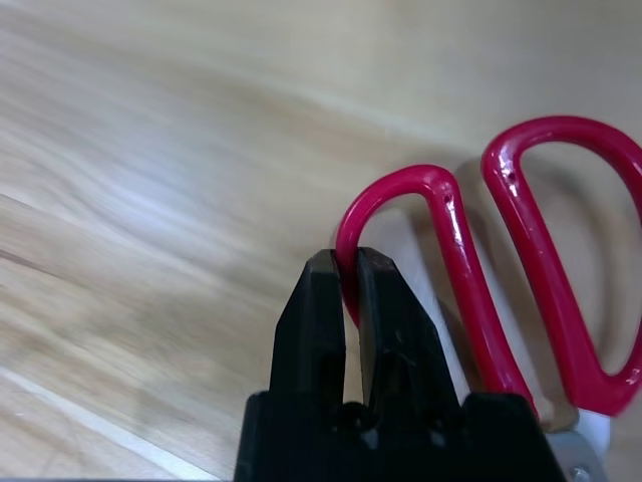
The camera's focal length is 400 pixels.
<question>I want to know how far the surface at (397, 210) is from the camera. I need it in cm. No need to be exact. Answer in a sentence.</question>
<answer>In camera coordinates, the surface at (397, 210) has a depth of 14 cm.</answer>
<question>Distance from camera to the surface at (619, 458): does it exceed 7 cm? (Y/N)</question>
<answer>Y</answer>
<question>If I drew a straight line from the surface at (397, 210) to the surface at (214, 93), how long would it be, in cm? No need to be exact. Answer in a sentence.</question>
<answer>Measured in 3D, the distance from the surface at (397, 210) to the surface at (214, 93) is 8 cm.</answer>
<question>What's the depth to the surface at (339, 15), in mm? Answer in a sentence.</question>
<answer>Looking through the camera, the surface at (339, 15) is about 156 mm away.</answer>
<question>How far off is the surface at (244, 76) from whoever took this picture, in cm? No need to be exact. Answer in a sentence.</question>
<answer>The surface at (244, 76) has a depth from the camera of 16 cm.</answer>
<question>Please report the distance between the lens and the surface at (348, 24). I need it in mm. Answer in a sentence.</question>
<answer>The estimated depth of the surface at (348, 24) from the camera is 154 mm.</answer>
